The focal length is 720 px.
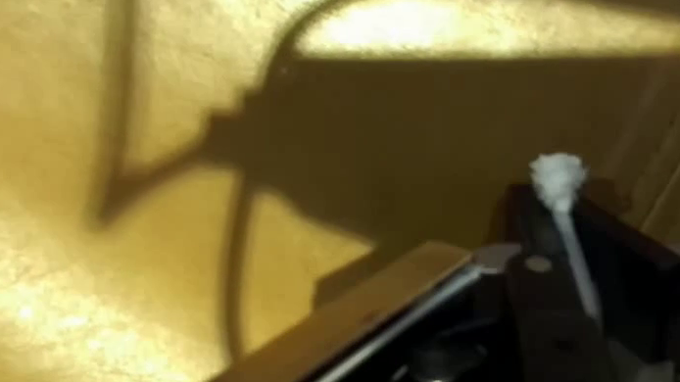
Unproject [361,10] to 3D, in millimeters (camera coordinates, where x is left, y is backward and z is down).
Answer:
(-5, -167, -42)

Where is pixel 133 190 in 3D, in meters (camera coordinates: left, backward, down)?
(0.049, -0.180, 0.000)

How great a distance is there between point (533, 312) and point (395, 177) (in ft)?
0.229

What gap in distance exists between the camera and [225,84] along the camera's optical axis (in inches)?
6.87

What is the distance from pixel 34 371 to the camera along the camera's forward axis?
0.594ft

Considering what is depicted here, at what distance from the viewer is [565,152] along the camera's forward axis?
0.159 m

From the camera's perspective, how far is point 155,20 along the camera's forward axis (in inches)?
6.98

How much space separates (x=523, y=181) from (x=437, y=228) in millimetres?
23

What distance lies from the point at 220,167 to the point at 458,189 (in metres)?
0.056

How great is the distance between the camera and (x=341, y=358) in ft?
0.331

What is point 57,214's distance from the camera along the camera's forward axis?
0.606 ft

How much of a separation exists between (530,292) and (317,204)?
72 mm

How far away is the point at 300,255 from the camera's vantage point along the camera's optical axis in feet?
0.564

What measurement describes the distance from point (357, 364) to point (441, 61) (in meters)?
0.085

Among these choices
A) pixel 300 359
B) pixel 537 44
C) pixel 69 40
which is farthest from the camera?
pixel 69 40

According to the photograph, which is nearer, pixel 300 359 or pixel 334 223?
pixel 300 359

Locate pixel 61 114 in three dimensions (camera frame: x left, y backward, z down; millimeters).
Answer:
(66, -183, -19)

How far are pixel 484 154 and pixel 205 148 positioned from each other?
6.6 cm

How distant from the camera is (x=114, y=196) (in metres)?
0.182

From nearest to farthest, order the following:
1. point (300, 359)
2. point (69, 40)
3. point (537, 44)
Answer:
1. point (300, 359)
2. point (537, 44)
3. point (69, 40)

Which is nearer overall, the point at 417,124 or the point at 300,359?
the point at 300,359

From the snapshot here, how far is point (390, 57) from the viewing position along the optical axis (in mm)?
166
